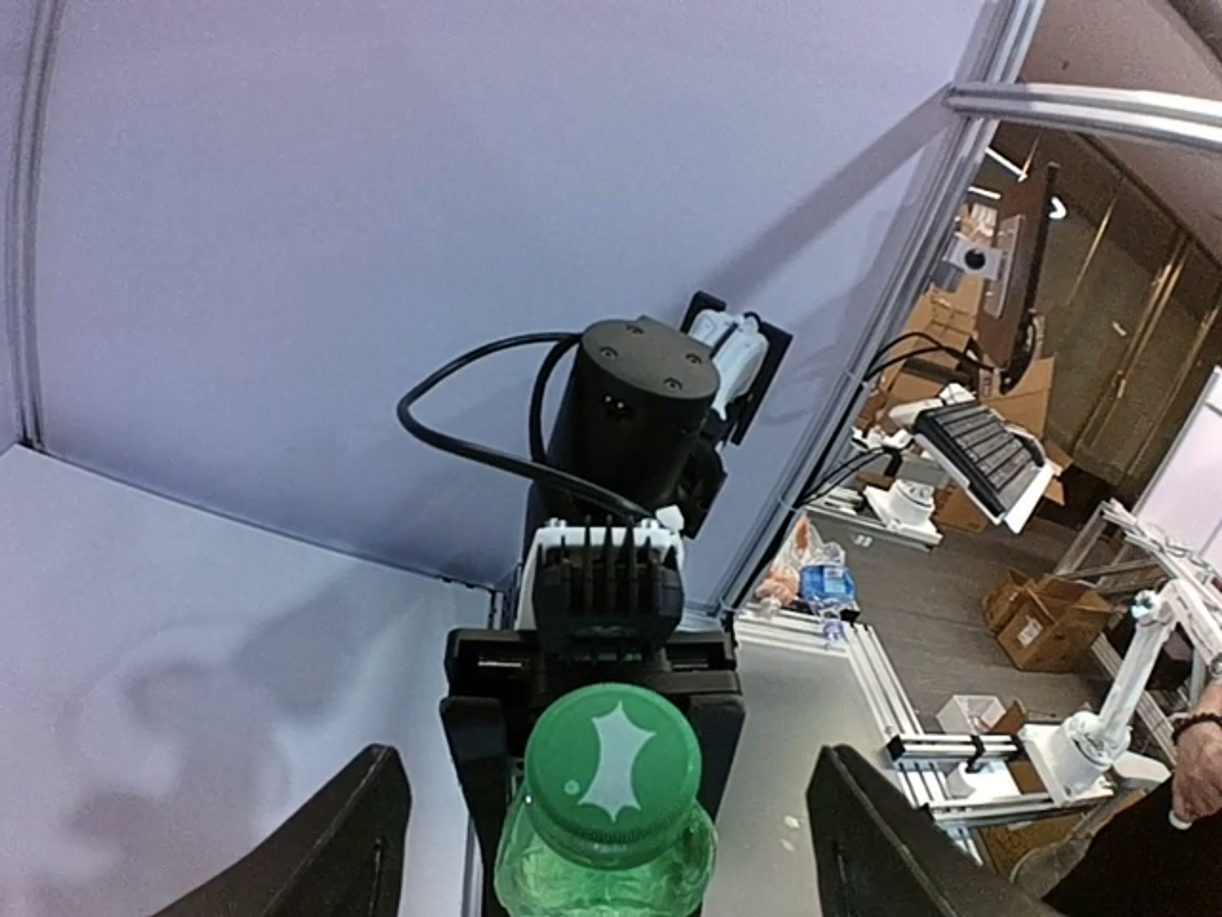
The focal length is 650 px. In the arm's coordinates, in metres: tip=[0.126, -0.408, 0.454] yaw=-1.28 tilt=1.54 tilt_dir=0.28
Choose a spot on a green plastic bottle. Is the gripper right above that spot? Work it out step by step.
Green plastic bottle: at (608, 831)
Spot straight below the gripper: (609, 785)
Offset right in the picture ~ 0.001 m
Offset up in the picture ~ -0.008 m
Picture right, in the arm's axes = (cos(yaw), sin(yaw)) = (cos(-1.28), sin(-1.28)) = (0.287, -0.958)
Picture up, in the arm's axes = (-sin(yaw), cos(yaw)) = (0.958, 0.287)
Move = offset right * picture right + offset up * picture up = 0.001 * (0.287, -0.958) + (-0.008) * (0.958, 0.287) = (-0.007, -0.003) m
Goal = tip + move = (0.126, -0.408) + (-0.007, -0.003) = (0.119, -0.411) m
Distance to move = sqrt((-0.007)**2 + (-0.003)**2) = 0.008 m
Lined up (within 0.02 m)? 0.008 < 0.02, so yes
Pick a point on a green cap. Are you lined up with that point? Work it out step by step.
Green cap: at (613, 749)
Spot straight below the gripper: (609, 785)
Offset right in the picture ~ -0.001 m
Offset up in the picture ~ 0.003 m
Picture right, in the arm's axes = (cos(yaw), sin(yaw)) = (cos(-1.28), sin(-1.28)) = (0.287, -0.958)
Picture up, in the arm's axes = (-sin(yaw), cos(yaw)) = (0.958, 0.287)
Move = offset right * picture right + offset up * picture up = -0.001 * (0.287, -0.958) + 0.003 * (0.958, 0.287) = (0.003, 0.002) m
Goal = tip + move = (0.126, -0.408) + (0.003, 0.002) = (0.129, -0.406) m
Distance to move = sqrt(0.003**2 + 0.002**2) = 0.004 m
Lined up (within 0.02 m)? 0.004 < 0.02, so yes
